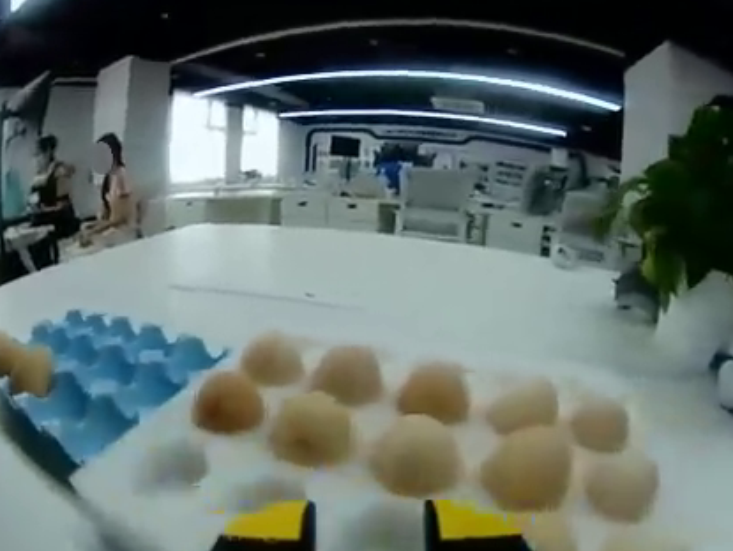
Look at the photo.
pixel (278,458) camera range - 0.15 meters
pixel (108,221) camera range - 1.90 meters
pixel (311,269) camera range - 0.61 meters
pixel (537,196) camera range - 2.96 meters
